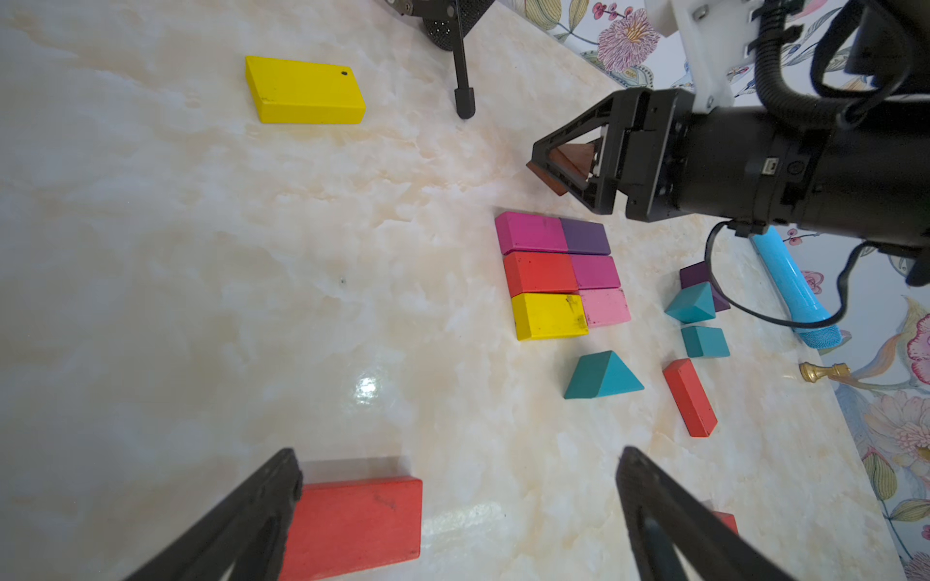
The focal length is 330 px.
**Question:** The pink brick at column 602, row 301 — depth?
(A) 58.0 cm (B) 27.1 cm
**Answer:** B

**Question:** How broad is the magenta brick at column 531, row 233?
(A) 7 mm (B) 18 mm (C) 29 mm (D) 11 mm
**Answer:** C

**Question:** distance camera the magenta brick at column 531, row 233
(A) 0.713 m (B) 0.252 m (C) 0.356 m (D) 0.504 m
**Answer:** B

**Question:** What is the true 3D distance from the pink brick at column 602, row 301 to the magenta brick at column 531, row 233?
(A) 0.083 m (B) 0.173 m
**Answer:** A

